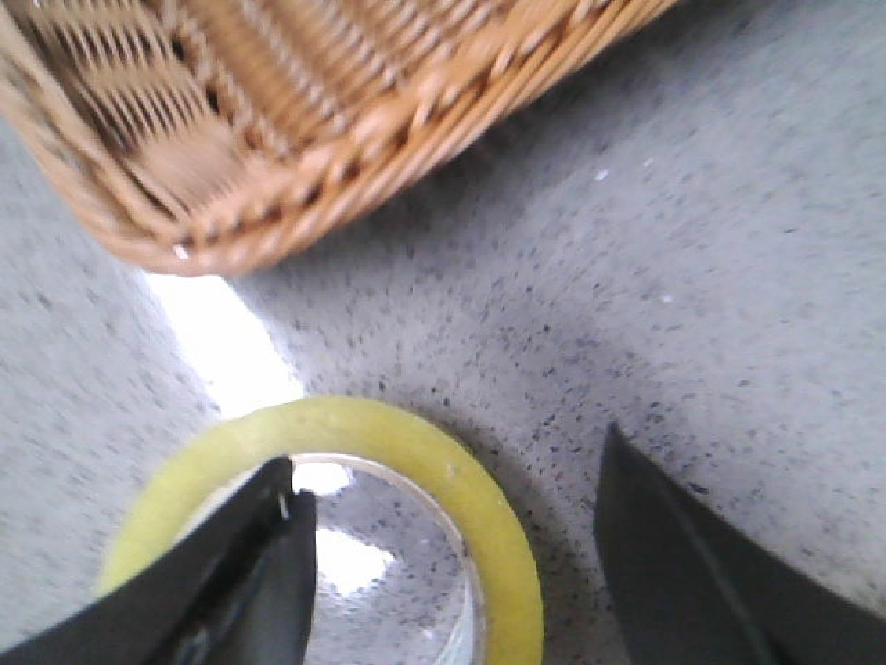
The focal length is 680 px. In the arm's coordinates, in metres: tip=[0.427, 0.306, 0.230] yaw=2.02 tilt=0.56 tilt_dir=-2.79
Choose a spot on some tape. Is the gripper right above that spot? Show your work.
Tape: at (377, 432)
Where the gripper would land: (442, 488)
Error right in the picture ≈ -0.016 m
Error up in the picture ≈ 0.013 m
Picture right, in the arm's axes = (cos(yaw), sin(yaw)) = (cos(2.02), sin(2.02)) = (-0.434, 0.901)
Picture up, in the arm's axes = (-sin(yaw), cos(yaw)) = (-0.901, -0.434)
Move = error right * picture right + error up * picture up = -0.016 * (-0.434, 0.901) + 0.013 * (-0.901, -0.434) = (-0.005, -0.020) m
New position = tip + move = (0.427, 0.306) + (-0.005, -0.020) = (0.422, 0.286) m
Distance to move = sqrt((-0.005)^2 + (-0.020)^2) = 0.021 m
Lined up (within 0.02 m)? 0.021 >= 0.02, so no
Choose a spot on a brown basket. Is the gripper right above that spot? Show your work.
Brown basket: at (211, 132)
Where the gripper would land: (442, 488)
Error right in the picture ≈ -0.065 m
Error up in the picture ≈ 0.101 m
Picture right, in the arm's axes = (cos(yaw), sin(yaw)) = (cos(2.02), sin(2.02)) = (-0.434, 0.901)
Picture up, in the arm's axes = (-sin(yaw), cos(yaw)) = (-0.901, -0.434)
Move = error right * picture right + error up * picture up = -0.065 * (-0.434, 0.901) + 0.101 * (-0.901, -0.434) = (-0.063, -0.102) m
New position = tip + move = (0.427, 0.306) + (-0.063, -0.102) = (0.364, 0.204) m
Distance to move = sqrt((-0.063)^2 + (-0.102)^2) = 0.120 m
Lined up (within 0.02 m)? 0.120 >= 0.02, so no
